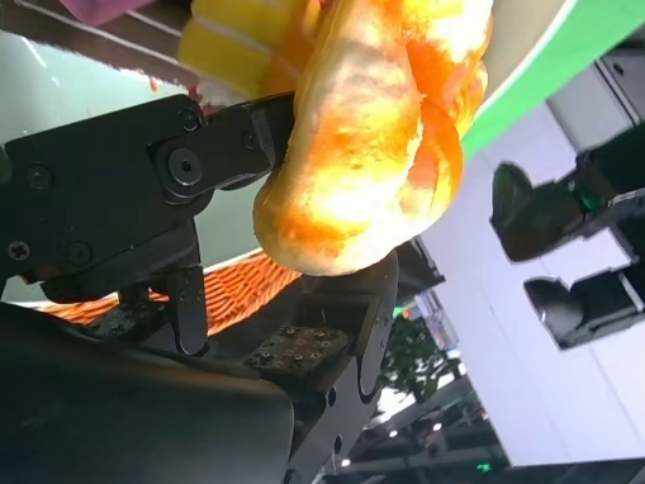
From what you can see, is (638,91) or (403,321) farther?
(403,321)

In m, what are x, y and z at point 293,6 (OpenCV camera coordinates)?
(-0.006, -0.050, 0.106)

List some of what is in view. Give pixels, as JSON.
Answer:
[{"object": "bread", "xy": [379, 115]}]

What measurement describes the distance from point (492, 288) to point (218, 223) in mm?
2119

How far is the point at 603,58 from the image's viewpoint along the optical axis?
201.4 centimetres

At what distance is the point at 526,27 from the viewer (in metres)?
0.144

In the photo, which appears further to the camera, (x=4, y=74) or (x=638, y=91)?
(x=638, y=91)

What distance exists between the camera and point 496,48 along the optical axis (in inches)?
6.09

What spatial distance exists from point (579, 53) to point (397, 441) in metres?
5.068

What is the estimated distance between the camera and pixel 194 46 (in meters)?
0.115

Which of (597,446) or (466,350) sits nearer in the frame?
(597,446)

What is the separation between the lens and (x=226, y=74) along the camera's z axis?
115 millimetres

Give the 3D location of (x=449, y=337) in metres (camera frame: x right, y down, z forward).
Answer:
(0.286, 0.218, 1.120)

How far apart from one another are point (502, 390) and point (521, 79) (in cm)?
209.2

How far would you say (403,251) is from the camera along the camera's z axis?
1.133 meters

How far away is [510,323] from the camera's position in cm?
215.2

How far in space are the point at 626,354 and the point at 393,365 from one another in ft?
7.334

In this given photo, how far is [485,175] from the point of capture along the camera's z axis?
82.66 inches
